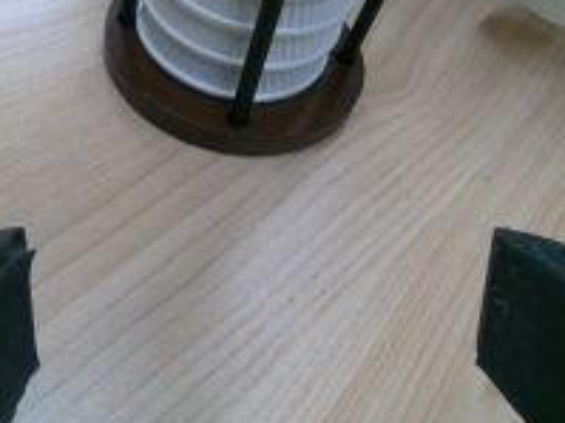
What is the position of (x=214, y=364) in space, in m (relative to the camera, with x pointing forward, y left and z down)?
(0.180, 0.020, 0.045)

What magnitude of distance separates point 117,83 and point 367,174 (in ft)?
0.334

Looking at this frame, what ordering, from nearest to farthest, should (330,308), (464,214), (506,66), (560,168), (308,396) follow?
1. (308,396)
2. (330,308)
3. (464,214)
4. (560,168)
5. (506,66)

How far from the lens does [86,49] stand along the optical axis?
0.240 meters

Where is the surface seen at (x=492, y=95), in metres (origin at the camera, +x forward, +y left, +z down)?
(0.299, -0.094, -0.053)

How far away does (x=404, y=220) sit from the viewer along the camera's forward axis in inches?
9.30

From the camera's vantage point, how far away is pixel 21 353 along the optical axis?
8.8 centimetres

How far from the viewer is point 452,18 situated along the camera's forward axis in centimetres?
32.9

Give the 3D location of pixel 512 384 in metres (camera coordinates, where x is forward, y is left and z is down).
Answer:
(0.097, -0.034, 0.026)

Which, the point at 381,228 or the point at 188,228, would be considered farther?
the point at 381,228

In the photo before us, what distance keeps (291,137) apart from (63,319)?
0.351ft

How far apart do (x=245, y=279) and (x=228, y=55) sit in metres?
0.078

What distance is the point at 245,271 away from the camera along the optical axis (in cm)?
20.2

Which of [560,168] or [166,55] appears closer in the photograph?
[166,55]

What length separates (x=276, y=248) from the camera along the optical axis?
0.211 metres

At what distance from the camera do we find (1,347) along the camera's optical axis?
0.263 ft

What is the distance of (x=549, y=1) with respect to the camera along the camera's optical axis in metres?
0.295

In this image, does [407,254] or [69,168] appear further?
[407,254]

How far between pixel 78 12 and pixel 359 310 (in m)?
0.166

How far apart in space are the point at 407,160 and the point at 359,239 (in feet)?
0.163

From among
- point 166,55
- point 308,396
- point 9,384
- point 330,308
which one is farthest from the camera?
point 166,55

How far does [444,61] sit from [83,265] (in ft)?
0.659

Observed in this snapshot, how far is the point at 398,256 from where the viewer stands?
0.738ft
